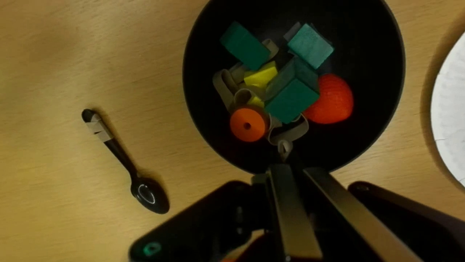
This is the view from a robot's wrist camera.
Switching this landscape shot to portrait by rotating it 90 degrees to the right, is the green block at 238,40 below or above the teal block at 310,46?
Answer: above
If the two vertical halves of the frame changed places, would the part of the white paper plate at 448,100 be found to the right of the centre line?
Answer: no
